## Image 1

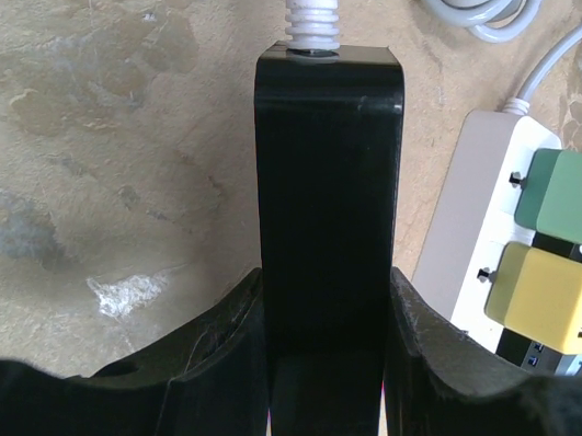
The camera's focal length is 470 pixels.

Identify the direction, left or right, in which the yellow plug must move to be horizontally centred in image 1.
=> Left
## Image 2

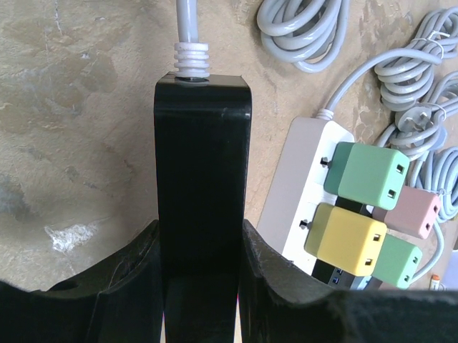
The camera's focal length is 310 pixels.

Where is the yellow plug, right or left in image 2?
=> Right
